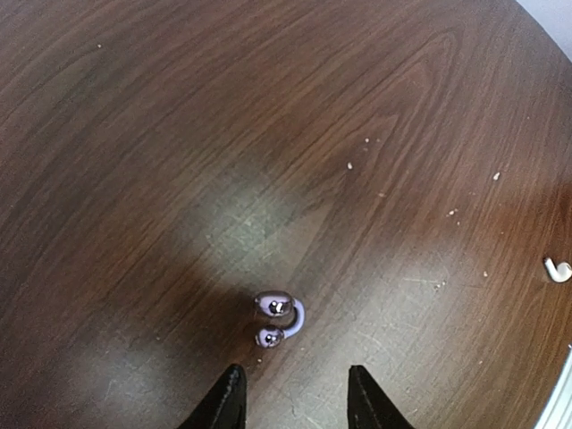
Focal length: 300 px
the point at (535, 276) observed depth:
0.186 m
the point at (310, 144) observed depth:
0.169 m
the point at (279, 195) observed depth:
0.160 m
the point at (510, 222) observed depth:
0.189 m
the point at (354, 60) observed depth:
0.188 m
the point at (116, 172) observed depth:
0.145 m
